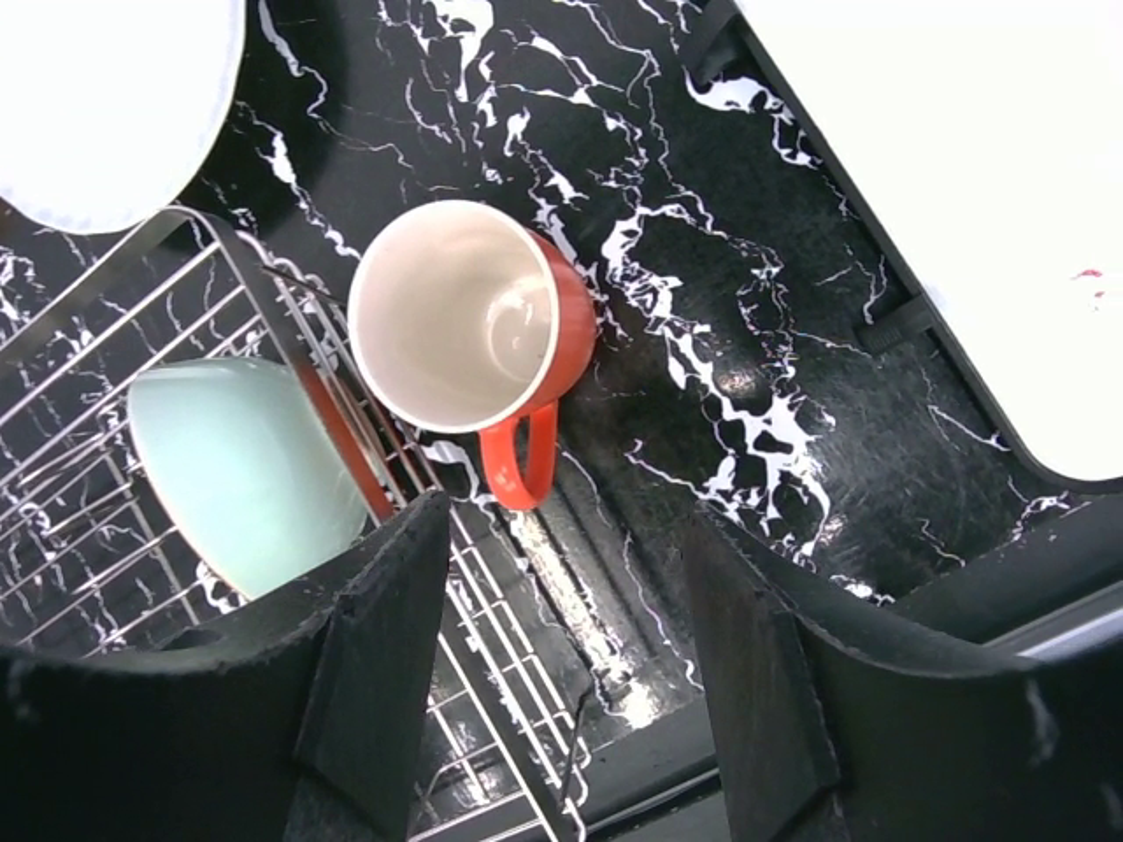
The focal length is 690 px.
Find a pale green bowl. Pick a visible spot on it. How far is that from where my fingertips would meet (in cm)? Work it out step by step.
Where the fingertips would meet: pixel (560, 518), depth ≈ 14.9 cm
Pale green bowl: pixel (239, 456), depth ≈ 24.6 cm
Ahead = object depth − fingertip depth = 24.6 − 14.9 = 9.7 cm
Right of the fingertips ≈ -11.7 cm
Down from the fingertips ≈ -0.9 cm
Distance = √(ahead² + right² + down²) = √(9.7² + (-11.7)² + (-0.9)²) = 15.2 cm
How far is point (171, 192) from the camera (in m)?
0.346
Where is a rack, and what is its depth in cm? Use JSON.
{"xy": [99, 574], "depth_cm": 43.6}
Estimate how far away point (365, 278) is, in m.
0.253
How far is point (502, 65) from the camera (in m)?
0.337
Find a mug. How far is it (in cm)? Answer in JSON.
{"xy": [469, 314], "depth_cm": 32.8}
